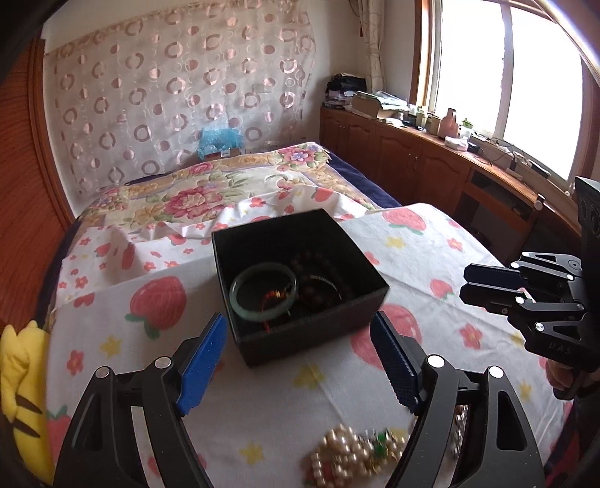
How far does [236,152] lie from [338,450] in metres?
1.882

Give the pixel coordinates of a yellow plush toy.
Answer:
[21,390]

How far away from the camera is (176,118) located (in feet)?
4.658

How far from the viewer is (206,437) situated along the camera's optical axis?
13.0 centimetres

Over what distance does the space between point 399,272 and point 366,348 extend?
0.380 feet

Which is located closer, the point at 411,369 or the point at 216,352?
the point at 411,369

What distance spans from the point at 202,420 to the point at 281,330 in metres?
0.108

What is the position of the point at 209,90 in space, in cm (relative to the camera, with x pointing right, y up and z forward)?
(-72.6, 132.6, 140.6)

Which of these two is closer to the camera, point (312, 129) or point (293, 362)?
point (293, 362)

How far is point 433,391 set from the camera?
0.055 meters

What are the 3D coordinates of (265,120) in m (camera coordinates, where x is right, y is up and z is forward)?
(-0.298, 1.185, 1.765)

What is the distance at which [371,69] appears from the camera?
4.800 ft

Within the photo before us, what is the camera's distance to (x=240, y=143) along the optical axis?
5.535 feet

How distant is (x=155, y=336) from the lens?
19.3cm

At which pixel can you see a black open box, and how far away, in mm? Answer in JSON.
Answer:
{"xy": [319, 330], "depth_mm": 175}

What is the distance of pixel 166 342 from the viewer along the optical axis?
0.190 m

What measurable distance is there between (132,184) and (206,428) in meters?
1.337

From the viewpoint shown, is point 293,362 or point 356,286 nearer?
point 293,362

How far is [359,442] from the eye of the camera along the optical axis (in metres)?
0.124

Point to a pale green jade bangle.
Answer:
(263, 291)
